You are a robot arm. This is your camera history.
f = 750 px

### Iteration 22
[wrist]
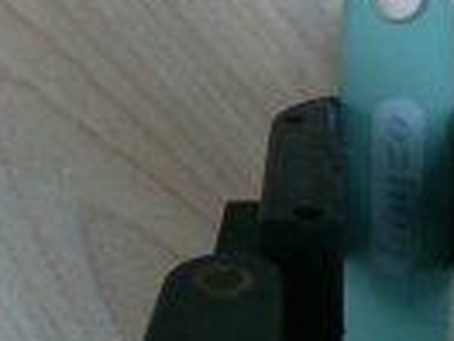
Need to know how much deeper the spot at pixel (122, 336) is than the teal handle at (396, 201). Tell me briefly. It's 3.8 cm farther away.
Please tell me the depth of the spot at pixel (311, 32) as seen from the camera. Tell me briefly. The depth is 12.7 cm.
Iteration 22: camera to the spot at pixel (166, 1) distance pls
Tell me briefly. It's about 12.8 cm away.

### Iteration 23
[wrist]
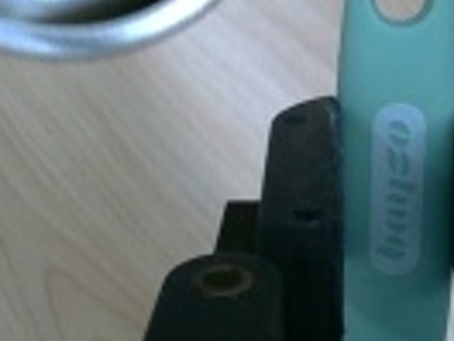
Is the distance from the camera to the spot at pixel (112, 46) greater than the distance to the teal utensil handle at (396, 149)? yes
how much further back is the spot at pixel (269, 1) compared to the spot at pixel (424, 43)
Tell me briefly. 17.5 cm.

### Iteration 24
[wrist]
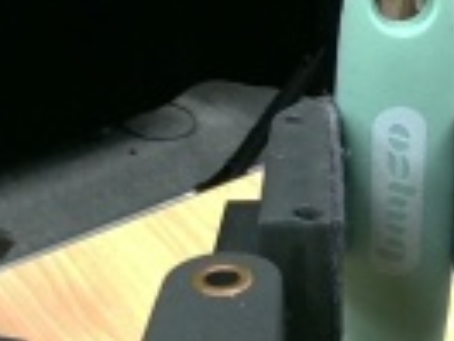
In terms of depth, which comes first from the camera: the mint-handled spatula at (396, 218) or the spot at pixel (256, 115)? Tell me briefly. The mint-handled spatula at (396, 218) is closer.
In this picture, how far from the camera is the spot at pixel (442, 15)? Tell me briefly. Looks like 9.0 cm.
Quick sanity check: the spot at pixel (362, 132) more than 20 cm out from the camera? no
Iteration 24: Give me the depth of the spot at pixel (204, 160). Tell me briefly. I'd say 183.9 cm.
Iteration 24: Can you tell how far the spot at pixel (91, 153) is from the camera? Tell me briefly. Somewhere near 186.3 cm.
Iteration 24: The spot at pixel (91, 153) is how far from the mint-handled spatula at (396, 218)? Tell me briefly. 179.3 cm
